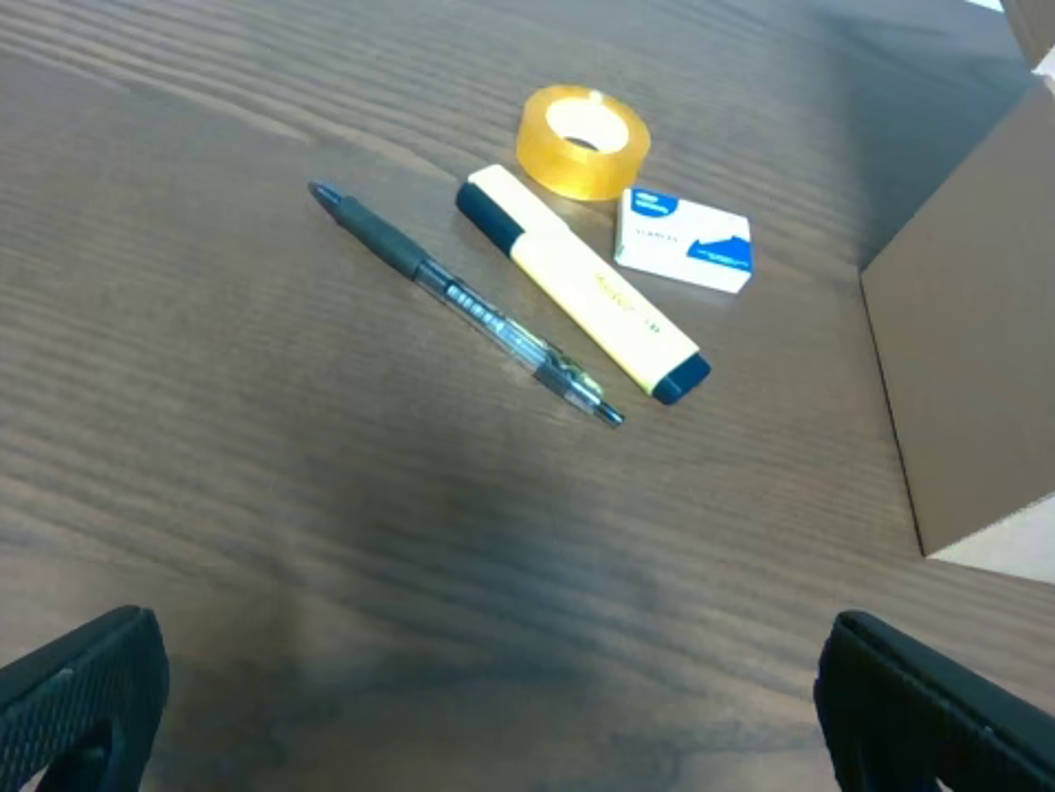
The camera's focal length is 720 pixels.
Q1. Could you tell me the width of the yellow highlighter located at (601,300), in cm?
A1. 2.3 cm

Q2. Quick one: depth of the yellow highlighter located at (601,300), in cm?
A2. 25.5 cm

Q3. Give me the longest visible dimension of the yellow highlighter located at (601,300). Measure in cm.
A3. 11.5 cm

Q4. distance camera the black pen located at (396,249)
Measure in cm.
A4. 25.5 cm

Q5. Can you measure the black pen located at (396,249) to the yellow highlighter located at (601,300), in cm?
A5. 7.5 cm

